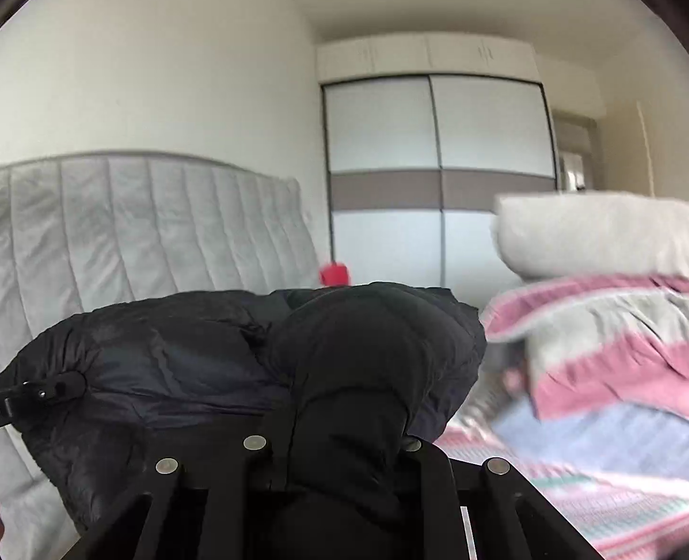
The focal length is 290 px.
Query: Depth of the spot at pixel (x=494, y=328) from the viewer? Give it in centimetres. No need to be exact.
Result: The spot at pixel (x=494, y=328) appears at a camera distance of 42 centimetres.
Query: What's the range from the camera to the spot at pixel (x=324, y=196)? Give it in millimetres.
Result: The distance between the lens and the spot at pixel (x=324, y=196) is 2037 millimetres.
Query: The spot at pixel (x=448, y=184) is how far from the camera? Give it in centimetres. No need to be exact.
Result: The spot at pixel (x=448, y=184) sits 188 centimetres from the camera.
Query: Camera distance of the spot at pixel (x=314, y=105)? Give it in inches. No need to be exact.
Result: The spot at pixel (x=314, y=105) has a depth from the camera of 72 inches.
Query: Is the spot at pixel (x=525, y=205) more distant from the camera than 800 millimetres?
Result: nope
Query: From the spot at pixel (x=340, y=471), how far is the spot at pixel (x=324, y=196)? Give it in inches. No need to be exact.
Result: A straight line from the spot at pixel (x=340, y=471) to the spot at pixel (x=324, y=196) would be 82 inches long.
